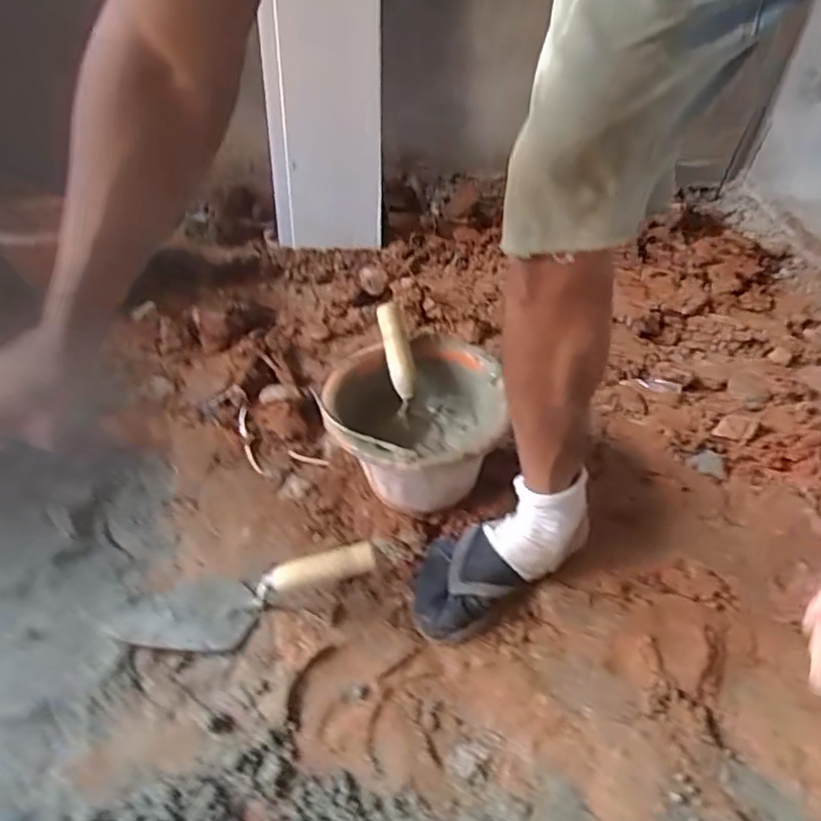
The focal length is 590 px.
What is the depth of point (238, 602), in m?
0.651
